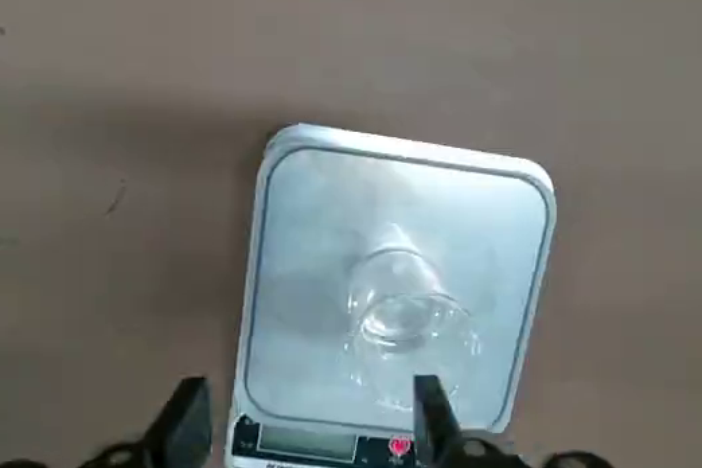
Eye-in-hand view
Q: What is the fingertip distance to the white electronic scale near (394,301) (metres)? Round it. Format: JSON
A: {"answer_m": 0.11}
